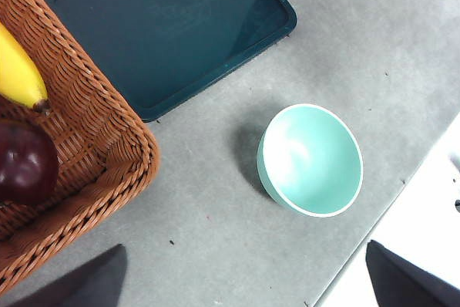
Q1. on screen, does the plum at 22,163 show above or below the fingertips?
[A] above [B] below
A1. A

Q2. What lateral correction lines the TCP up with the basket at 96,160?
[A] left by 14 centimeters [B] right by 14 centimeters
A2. A

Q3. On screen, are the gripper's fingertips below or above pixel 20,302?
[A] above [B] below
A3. A

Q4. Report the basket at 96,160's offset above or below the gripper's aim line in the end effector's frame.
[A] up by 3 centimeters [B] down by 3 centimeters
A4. B

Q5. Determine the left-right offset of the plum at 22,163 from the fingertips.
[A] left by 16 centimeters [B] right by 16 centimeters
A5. A

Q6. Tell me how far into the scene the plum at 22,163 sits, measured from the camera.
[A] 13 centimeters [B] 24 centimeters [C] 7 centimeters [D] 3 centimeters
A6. B

